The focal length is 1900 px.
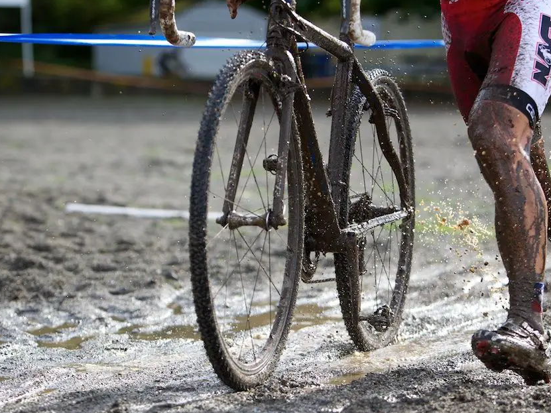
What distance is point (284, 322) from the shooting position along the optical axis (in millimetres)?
6992

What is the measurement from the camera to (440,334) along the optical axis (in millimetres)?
8477

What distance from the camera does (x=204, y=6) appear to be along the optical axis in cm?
6479

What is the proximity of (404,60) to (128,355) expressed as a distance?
134 feet

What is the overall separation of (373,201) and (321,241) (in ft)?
5.33

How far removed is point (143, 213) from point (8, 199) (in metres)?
1.62

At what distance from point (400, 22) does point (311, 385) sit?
4340cm

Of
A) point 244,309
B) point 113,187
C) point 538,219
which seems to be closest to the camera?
point 538,219

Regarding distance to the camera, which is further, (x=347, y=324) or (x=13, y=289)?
(x=13, y=289)

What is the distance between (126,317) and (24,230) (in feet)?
13.9

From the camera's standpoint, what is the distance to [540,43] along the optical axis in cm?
655

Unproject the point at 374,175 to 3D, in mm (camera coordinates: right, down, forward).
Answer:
(456, -143, 8692)

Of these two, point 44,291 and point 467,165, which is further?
point 467,165

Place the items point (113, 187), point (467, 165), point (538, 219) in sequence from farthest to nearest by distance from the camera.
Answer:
point (467, 165) > point (113, 187) > point (538, 219)

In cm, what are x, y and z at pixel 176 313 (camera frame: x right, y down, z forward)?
(-49, 53, 940)

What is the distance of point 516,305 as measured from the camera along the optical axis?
6.24 m

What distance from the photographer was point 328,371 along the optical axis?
7.21 meters

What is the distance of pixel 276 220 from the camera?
634cm

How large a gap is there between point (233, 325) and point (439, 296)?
155 centimetres

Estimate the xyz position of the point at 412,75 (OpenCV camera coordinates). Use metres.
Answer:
(3.43, -3.26, 47.29)

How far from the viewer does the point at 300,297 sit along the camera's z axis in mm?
9889

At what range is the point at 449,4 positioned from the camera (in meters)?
7.34
